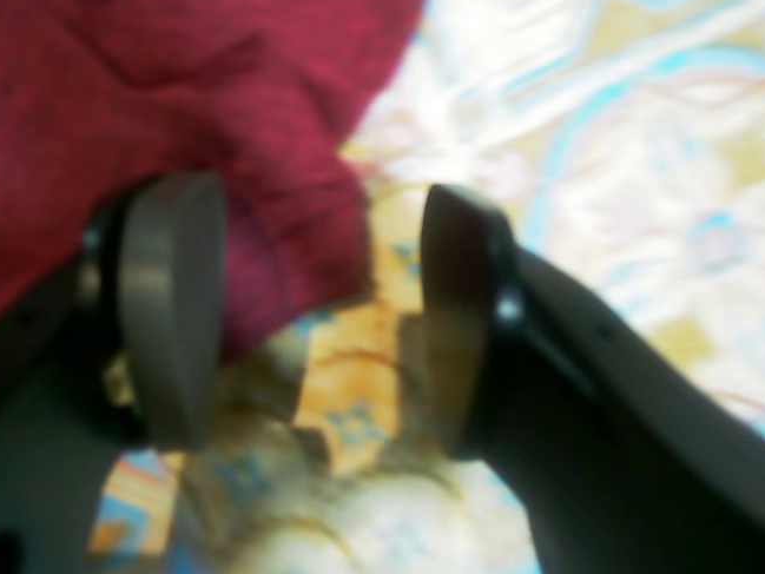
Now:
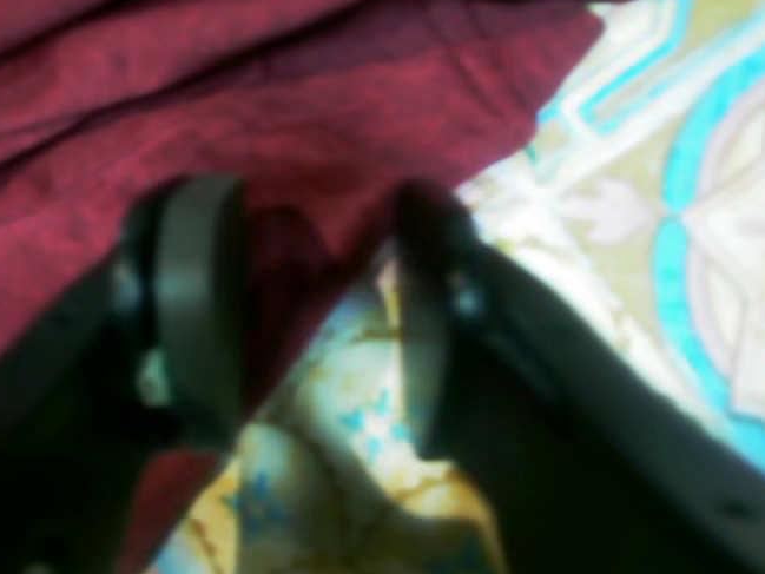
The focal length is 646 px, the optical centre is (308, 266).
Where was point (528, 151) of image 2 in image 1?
[457, 115]
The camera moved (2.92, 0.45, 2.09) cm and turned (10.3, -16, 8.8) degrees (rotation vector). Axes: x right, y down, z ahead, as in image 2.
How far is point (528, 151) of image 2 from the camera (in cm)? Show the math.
In image 1: (457, 115)
Lens distortion: small
Corrected for the turn = (457, 115) rotated by (-10.3, 16, -8.8) degrees = (638, 188)
Shift in x = 638 − 528 = 110 px
Pixels from centre = 638 − 308 = 330 px
Depth = (focal length × move right − pixels from centre × move ahead) ÷ shift = (646 × 2.92 − 330 × 2.09) ÷ 110 = (1886.32 − 689.7) ÷ 110 = 1196.62 ÷ 110 = 10.9 cm
